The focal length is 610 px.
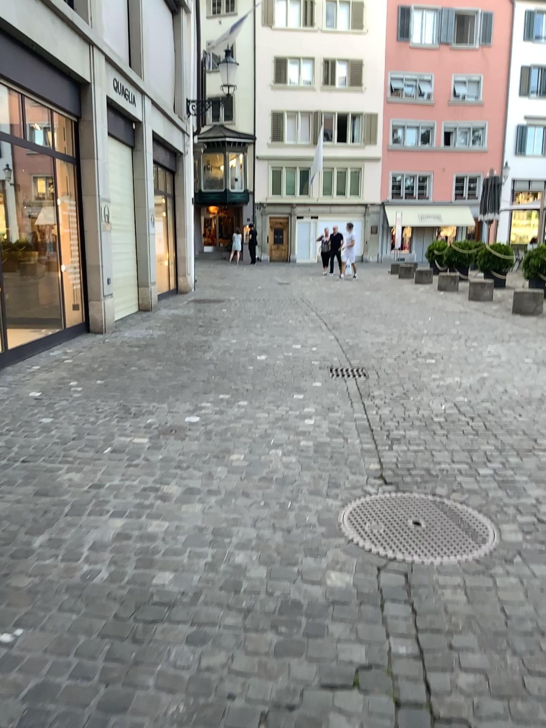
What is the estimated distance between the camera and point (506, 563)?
2477mm

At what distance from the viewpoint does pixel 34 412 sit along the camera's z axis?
4.36 m

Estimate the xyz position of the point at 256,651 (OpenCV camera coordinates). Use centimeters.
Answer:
(-5, 93, 191)

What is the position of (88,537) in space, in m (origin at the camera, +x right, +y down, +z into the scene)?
(-0.79, 0.78, 2.60)

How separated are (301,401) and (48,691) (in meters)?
3.35

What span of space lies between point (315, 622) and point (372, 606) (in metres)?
0.24

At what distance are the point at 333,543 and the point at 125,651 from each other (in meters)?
1.04

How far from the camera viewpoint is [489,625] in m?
2.06

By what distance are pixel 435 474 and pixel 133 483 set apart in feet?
5.48

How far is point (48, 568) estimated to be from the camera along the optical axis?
7.72 feet

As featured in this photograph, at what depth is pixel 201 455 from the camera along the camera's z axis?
3.67 meters

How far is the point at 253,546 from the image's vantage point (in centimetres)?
258

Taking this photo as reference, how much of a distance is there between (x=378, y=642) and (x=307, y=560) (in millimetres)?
554

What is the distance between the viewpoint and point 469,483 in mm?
3299

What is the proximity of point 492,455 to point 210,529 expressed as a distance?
1.91 metres

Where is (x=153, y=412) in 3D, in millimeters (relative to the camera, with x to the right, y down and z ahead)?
(-870, 415, 4453)

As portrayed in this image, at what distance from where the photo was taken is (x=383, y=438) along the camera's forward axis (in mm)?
4078

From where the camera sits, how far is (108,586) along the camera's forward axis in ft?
7.37
